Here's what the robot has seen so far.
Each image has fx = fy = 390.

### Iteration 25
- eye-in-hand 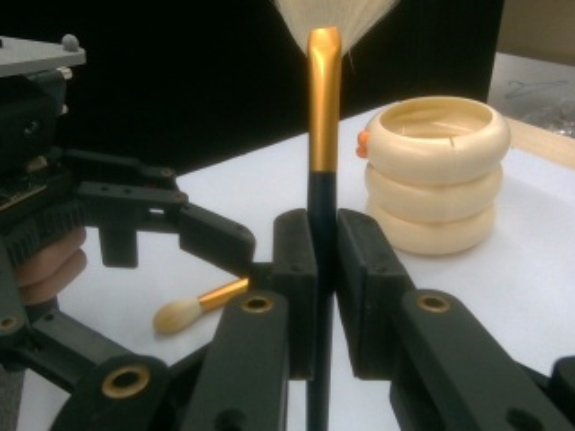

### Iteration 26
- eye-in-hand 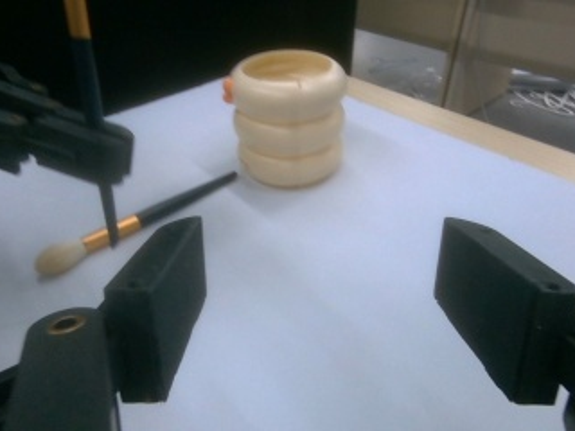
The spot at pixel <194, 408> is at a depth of 0.212 metres.
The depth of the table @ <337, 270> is 0.285 metres.
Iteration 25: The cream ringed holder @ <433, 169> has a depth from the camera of 0.258 metres.
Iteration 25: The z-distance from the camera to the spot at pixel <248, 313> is 0.061 metres.
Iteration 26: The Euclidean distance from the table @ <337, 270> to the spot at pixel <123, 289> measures 0.229 metres.
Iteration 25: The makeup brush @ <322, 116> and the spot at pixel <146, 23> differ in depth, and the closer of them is the makeup brush @ <322, 116>.
